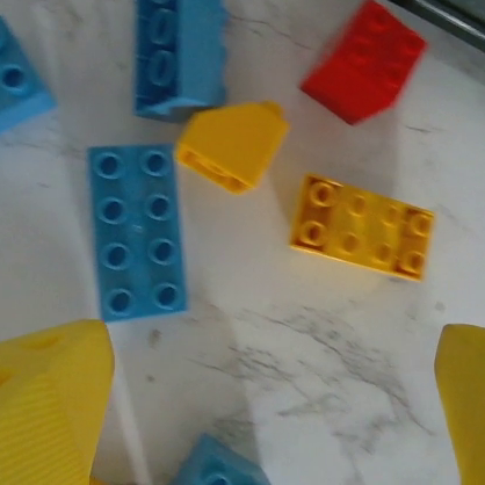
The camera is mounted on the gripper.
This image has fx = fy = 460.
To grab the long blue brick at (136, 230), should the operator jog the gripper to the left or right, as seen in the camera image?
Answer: left
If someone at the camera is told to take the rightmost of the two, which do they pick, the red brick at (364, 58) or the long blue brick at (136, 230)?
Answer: the red brick
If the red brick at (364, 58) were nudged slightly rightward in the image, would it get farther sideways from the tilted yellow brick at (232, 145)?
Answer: yes
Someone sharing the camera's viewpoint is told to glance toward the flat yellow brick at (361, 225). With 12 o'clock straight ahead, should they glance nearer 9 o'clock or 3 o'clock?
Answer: 3 o'clock
